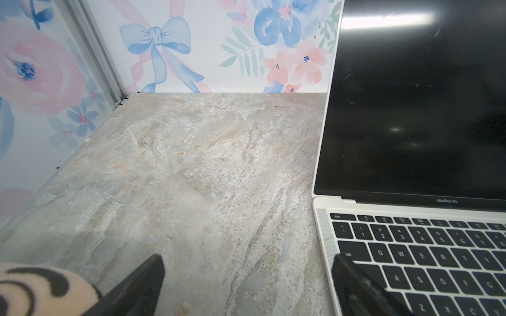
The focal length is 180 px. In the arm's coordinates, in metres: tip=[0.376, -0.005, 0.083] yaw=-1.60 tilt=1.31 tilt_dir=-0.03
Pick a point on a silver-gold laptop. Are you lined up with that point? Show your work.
Silver-gold laptop: pixel (410, 181)
Spot straight below the gripper: (249, 298)
Offset right in the picture ~ 0.182 m
Offset up in the picture ~ 0.096 m
Picture right, in the arm's axes = (cos(yaw), sin(yaw)) = (cos(-1.60), sin(-1.60)) = (-0.029, -1.000)
Picture up, in the arm's axes = (-sin(yaw), cos(yaw)) = (1.000, -0.029)
Move = offset right * picture right + offset up * picture up = 0.182 * (-0.029, -1.000) + 0.096 * (1.000, -0.029) = (0.091, -0.185) m
Goal = tip + move = (0.376, -0.005) + (0.091, -0.185) = (0.467, -0.190) m
Distance to move = sqrt(0.091**2 + (-0.185)**2) = 0.206 m
Lined up (within 0.02 m)? 0.206 >= 0.02, so no
